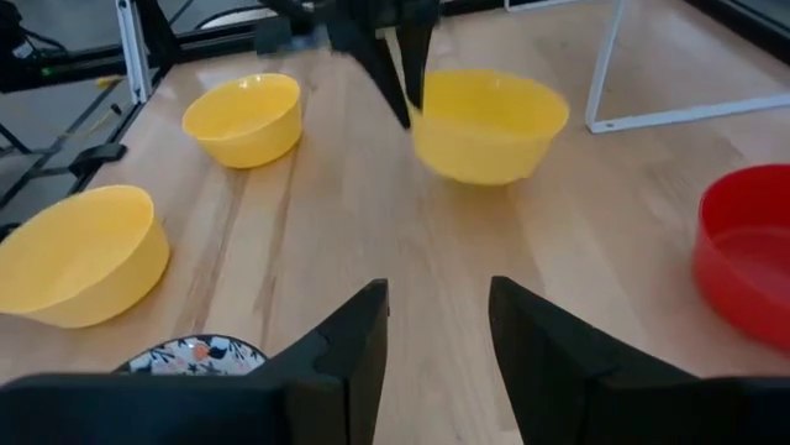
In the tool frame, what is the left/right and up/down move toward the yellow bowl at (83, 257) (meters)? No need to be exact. left 0.28 m, down 0.09 m
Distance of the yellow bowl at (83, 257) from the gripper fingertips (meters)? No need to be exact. 0.36 m
